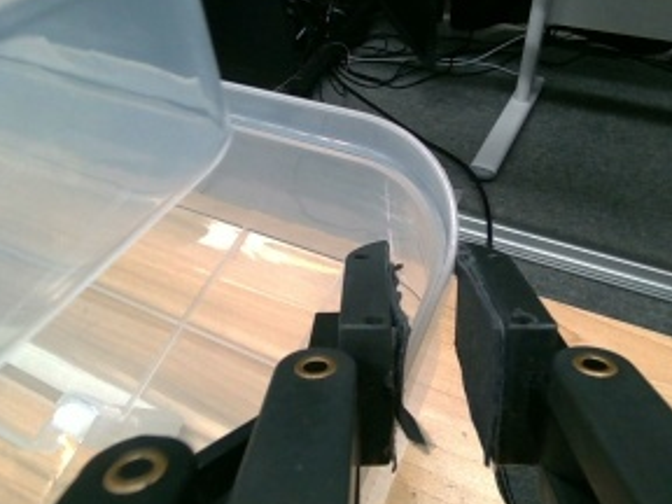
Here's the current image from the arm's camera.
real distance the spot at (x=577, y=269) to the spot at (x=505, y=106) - 24 in
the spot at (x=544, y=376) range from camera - 3 in
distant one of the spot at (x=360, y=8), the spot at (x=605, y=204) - the spot at (x=360, y=8)
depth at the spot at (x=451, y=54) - 65 in
